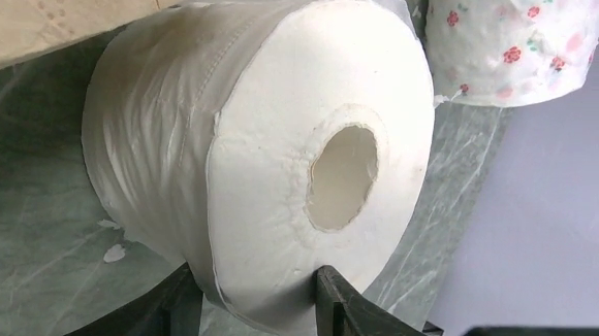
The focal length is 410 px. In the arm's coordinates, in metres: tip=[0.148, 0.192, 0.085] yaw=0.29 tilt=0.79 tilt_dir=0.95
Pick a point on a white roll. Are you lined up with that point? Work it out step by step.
White roll: at (227, 155)
Going straight down, the gripper lands at: (267, 269)
Error right in the image ~ -0.025 m
Error up in the image ~ 0.050 m
Image right, in the arm's axes = (cos(yaw), sin(yaw)) = (cos(0.29), sin(0.29)) = (0.958, 0.286)
Image up, in the arm's axes = (-sin(yaw), cos(yaw)) = (-0.286, 0.958)
Move = error right * image right + error up * image up = -0.025 * (0.958, 0.286) + 0.050 * (-0.286, 0.958) = (-0.038, 0.041) m
New position = tip + move = (0.148, 0.192) + (-0.038, 0.041) = (0.110, 0.233) m
Distance to move = sqrt((-0.038)**2 + 0.041**2) = 0.056 m
Lined up (within 0.02 m)? 0.056 >= 0.02, so no
